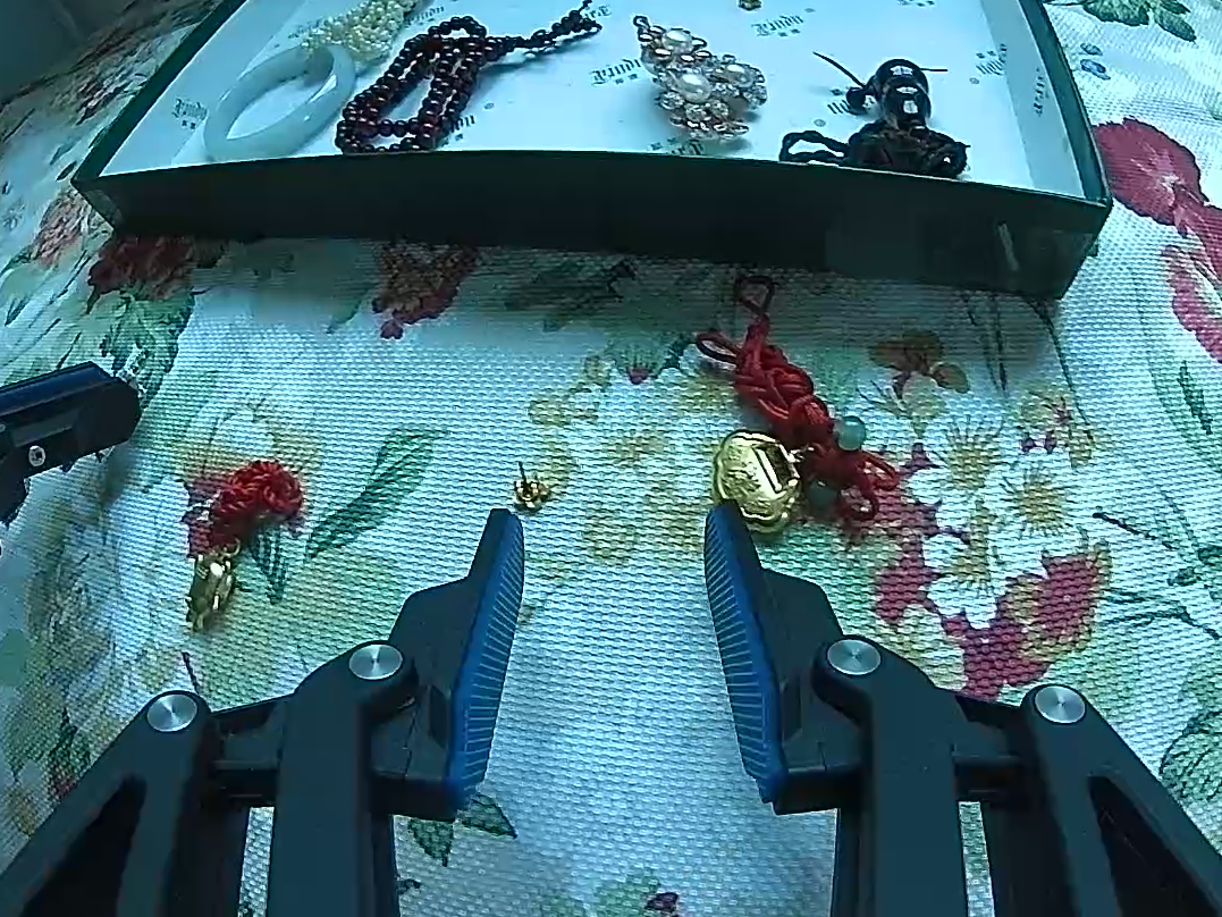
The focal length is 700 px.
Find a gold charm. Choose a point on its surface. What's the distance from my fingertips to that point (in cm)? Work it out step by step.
Where the fingertips would meet: at (620, 547), depth ~ 12.9 cm
Gold charm: at (755, 469), depth ~ 13.3 cm
Forward = object depth - fingertip depth = 13.3 - 12.9 = 0.4 cm
Right of the fingertips ~ 2.6 cm
Down from the fingertips ~ -1.4 cm
Distance = sqrt(forward**2 + right**2 + down**2) = sqrt(0.4**2 + 2.6**2 + (-1.4)**2) = 3.0 cm
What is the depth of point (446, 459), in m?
0.15
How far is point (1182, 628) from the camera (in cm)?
10.1
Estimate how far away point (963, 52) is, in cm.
19.9
